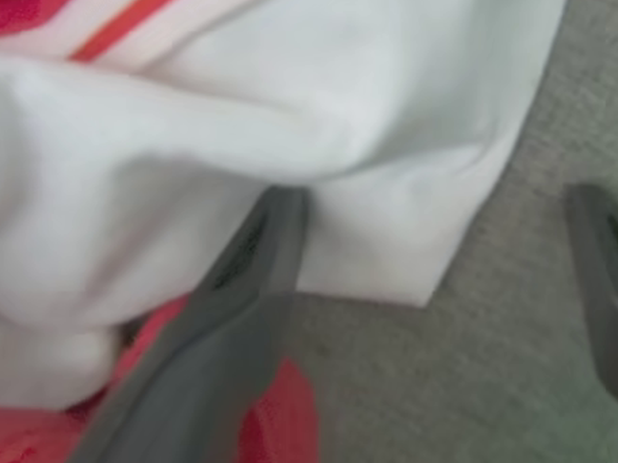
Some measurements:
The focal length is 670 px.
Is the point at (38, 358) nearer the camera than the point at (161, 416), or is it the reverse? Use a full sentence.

Between the point at (38, 358) and the point at (161, 416), the one more in the foreground is the point at (161, 416).

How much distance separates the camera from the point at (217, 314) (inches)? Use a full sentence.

From the viewpoint of this photo, the point at (217, 314) is 3.3 in away.

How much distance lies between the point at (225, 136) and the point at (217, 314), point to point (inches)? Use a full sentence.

The straight-line distance between the point at (225, 136) and the point at (217, 314) is 0.9 in.

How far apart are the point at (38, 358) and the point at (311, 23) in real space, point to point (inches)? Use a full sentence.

A straight line from the point at (38, 358) to the point at (311, 23) would be 2.5 in long.

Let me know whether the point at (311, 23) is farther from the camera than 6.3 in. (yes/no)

no

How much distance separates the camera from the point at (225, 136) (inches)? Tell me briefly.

The scene depth at the point at (225, 136) is 3.0 in.

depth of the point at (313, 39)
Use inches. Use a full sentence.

The camera is separated from the point at (313, 39) by 2.9 in.

